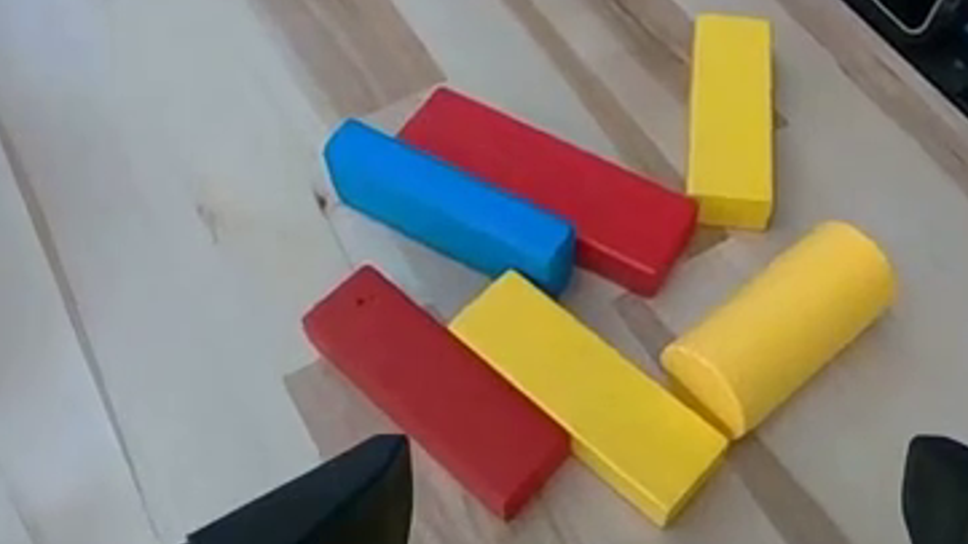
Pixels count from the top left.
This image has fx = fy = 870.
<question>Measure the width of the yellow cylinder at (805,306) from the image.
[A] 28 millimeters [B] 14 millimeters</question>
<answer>[A]</answer>
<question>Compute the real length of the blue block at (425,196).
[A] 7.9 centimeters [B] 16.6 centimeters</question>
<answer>[A]</answer>
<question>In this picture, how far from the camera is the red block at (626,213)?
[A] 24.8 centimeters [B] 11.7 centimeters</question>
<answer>[A]</answer>
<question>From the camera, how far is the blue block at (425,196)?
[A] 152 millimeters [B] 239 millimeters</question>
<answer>[B]</answer>
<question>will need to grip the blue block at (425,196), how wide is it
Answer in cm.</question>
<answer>2.3 centimeters</answer>
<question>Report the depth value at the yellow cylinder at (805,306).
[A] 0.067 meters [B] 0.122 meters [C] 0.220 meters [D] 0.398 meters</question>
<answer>[C]</answer>
